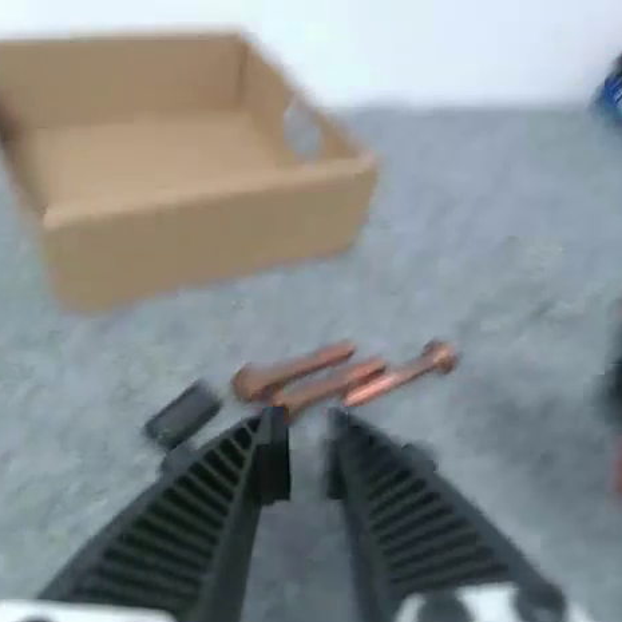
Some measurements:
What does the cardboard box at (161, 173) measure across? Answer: 20.0 cm
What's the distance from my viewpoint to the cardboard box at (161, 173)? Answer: 42.0 cm
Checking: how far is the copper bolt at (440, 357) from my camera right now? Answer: 33.3 cm
